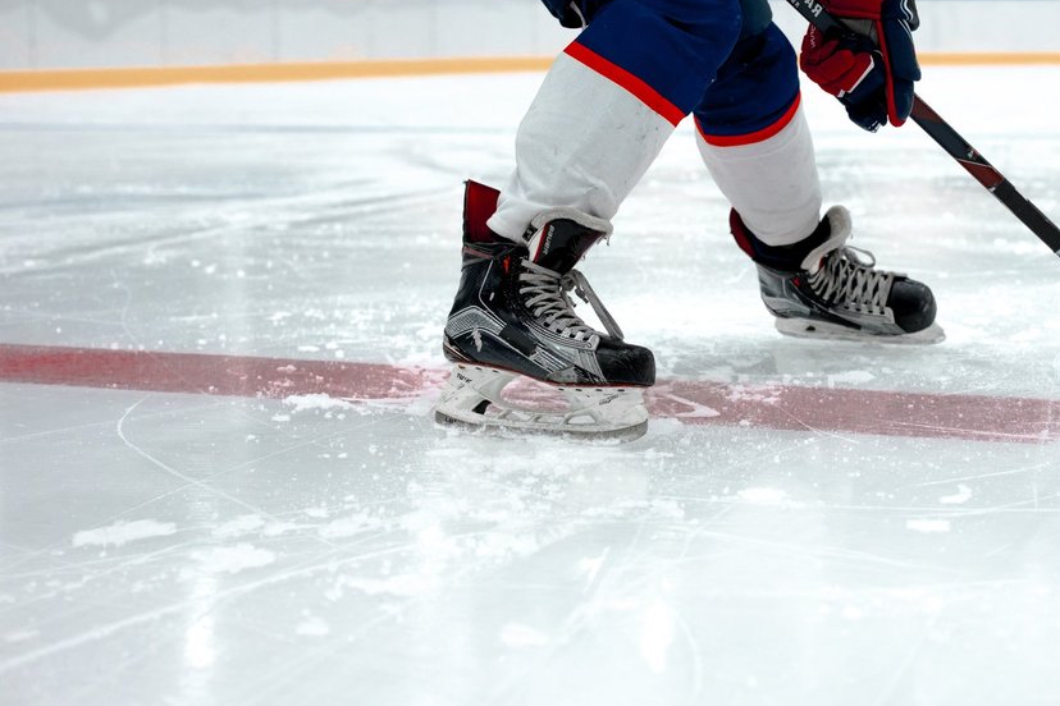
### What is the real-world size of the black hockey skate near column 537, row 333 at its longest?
My estimate is 1 foot.

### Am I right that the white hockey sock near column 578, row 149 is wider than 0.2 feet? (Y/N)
Y

